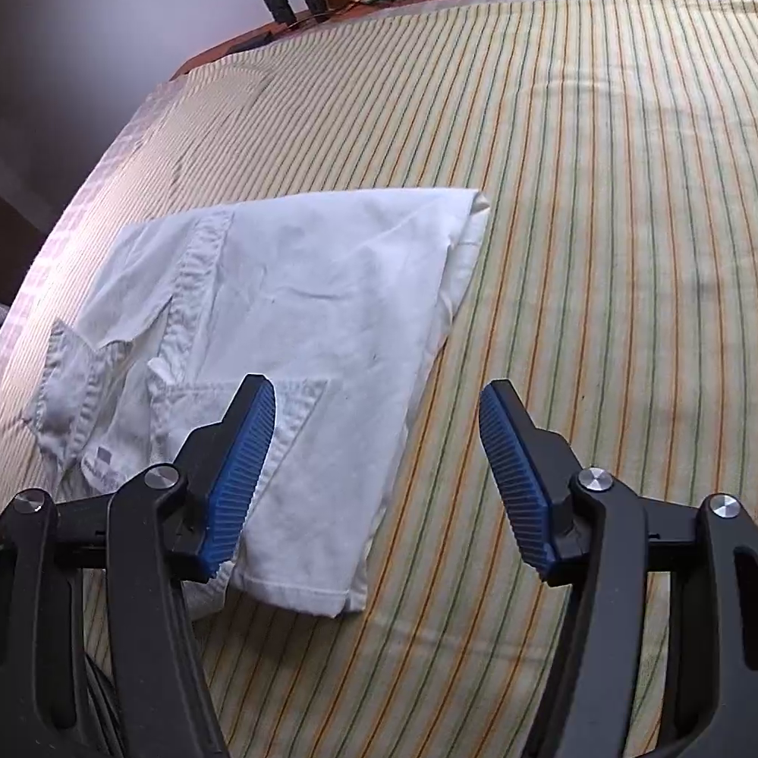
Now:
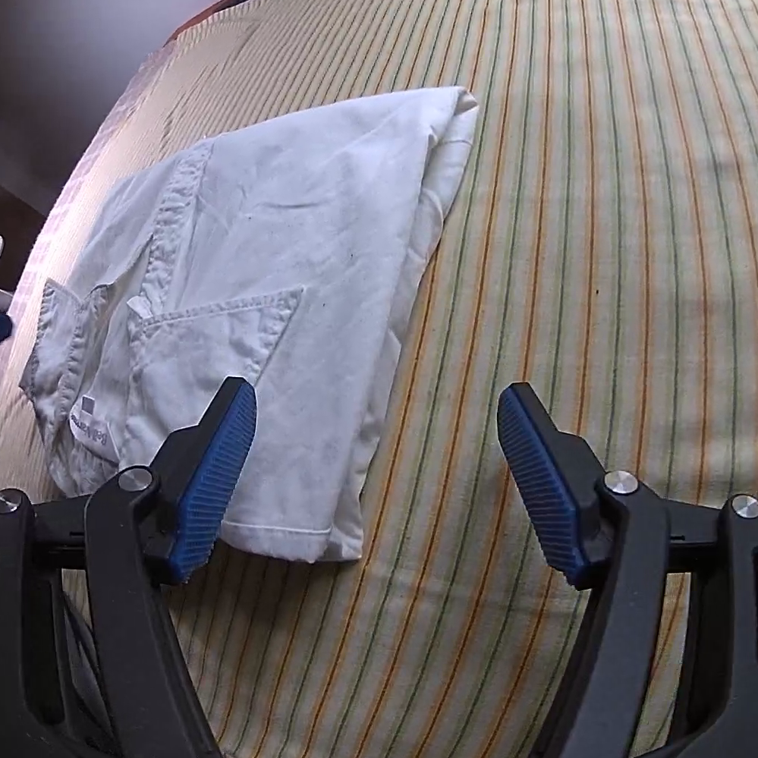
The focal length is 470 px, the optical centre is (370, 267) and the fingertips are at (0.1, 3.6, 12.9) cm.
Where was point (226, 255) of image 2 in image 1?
[249, 333]
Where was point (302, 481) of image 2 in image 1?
[326, 550]
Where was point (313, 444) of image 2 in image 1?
[337, 520]
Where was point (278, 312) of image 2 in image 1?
[303, 399]
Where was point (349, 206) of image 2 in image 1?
[371, 306]
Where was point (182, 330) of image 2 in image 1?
[207, 401]
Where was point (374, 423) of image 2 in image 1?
[383, 498]
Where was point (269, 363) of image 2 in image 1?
[294, 444]
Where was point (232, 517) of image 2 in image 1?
[257, 573]
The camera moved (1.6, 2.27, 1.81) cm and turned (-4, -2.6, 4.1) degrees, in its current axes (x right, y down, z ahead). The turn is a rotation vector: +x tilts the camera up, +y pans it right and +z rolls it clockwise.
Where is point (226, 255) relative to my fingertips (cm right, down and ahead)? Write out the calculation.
Match in image 1: (249, 333)
Lens distortion: small
Without the rotation = (249, 333) rotated by (4, 2.6, -4.1) degrees = (276, 307)
Disparity in y = 307 - 255 = 52 px
Pixels from centre = 307 - 267 = 40 px
Depth = (focal length * move down - pixels from centre * move ahead) / disparity = (470 * 2.27 - 40 * 1.81) / 52 = (1066.9 - 72.4) / 52 = 994.5 / 52 = 19.1 cm
Right of the camera ≈ -6.1 cm
Down from the camera ≈ -0.5 cm
Offset = (right, down, depth) - fingertips = (-6.1, -0.5, 19.1) - (0.1, 3.6, 12.9) = (-6.2, -4.1, 6.2) cm
Between the fingers? no
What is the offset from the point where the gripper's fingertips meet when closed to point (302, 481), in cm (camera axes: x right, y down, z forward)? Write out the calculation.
Match in image 1: (326, 550)
Lens distortion: significant, but it mostly cancels in the depth
Without the rotation = (326, 550) rotated by (4, 2.6, -4.1) degrees = (367, 508)
Disparity in x = 367 - 302 = 65 px
Pixels from centre = 367 - 370 = -3 px
Depth = (focal length * move right - pixels from centre * move ahead) / disparity = (470 * 1.6 - (-3) * 1.81) / 65 = (752 - (-5.43)) / 65 = 757.43 / 65 = 11.7 cm
Right of the camera ≈ -1.8 cm
Down from the camera ≈ 5.9 cm
Offset = (right, down, depth) - fingertips = (-1.8, 5.9, 11.7) - (0.1, 3.6, 12.9) = (-1.9, 2.3, -1.2) cm
Between the fingers? maybe
